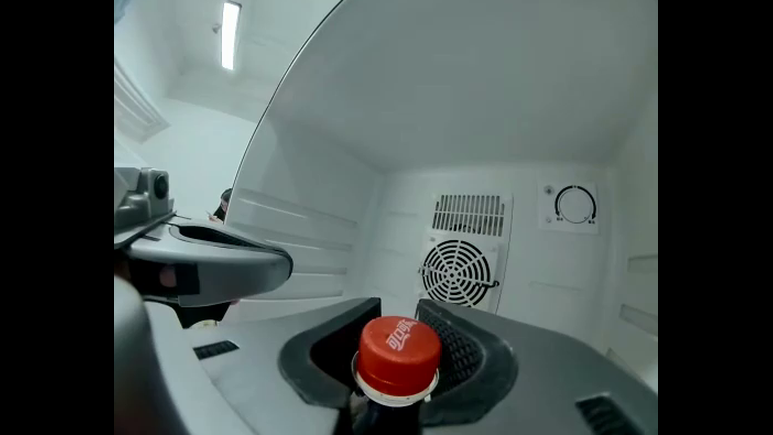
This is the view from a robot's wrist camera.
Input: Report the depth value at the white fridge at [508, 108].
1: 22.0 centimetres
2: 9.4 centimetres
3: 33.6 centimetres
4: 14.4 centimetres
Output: 2
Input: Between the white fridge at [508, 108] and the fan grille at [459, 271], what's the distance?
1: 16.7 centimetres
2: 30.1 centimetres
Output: 1
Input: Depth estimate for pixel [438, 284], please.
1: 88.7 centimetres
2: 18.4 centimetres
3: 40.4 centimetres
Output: 2
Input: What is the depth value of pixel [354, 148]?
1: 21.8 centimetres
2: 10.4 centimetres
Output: 1
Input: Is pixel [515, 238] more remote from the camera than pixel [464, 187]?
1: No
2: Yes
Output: 1
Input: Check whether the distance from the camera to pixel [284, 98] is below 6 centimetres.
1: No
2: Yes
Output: 1
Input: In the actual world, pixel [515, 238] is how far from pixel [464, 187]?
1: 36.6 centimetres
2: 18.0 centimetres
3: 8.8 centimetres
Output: 3
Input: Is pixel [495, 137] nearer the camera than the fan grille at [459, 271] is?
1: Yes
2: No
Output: 1
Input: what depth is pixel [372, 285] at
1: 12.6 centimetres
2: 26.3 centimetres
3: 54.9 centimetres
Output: 2
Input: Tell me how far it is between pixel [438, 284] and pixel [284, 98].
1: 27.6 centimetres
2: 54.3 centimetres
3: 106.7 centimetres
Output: 1
